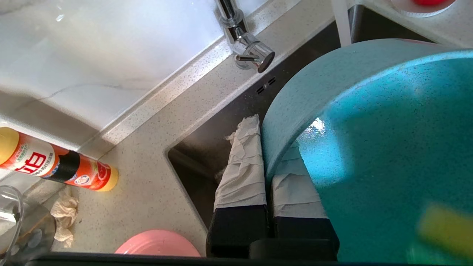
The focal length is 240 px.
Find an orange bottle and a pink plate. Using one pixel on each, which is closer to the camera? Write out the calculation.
Orange bottle: pixel (33, 157), depth: about 33.5 cm
Pink plate: pixel (155, 242), depth: about 38.5 cm
Compare the depths: 33.5 < 38.5
Closer to the camera: orange bottle
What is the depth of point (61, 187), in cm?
49.5
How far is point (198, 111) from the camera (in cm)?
49.5
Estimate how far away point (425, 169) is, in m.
0.16
